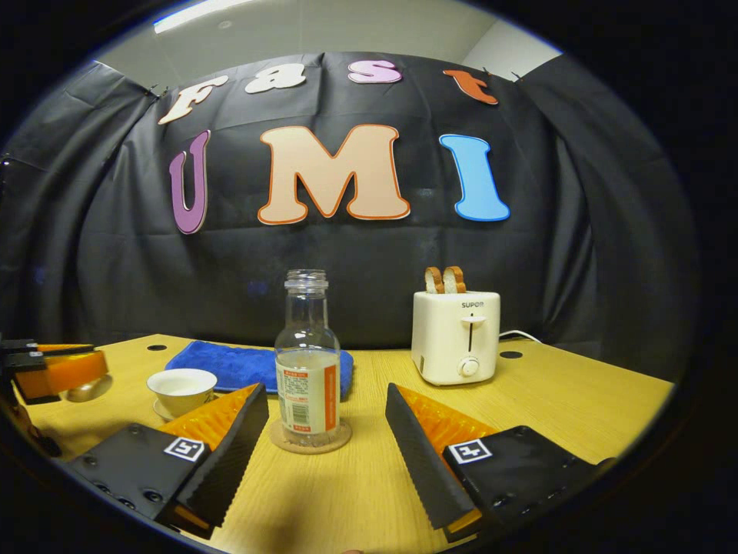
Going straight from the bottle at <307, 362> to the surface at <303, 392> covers 3.5 cm.
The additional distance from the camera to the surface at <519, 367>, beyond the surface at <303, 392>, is 22.3 cm.
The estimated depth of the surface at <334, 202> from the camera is 56.8 cm.
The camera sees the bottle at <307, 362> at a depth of 20.1 cm.
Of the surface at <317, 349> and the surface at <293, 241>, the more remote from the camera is the surface at <293, 241>.
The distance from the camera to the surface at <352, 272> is 58.8 cm.
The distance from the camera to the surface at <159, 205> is 53.5 cm.
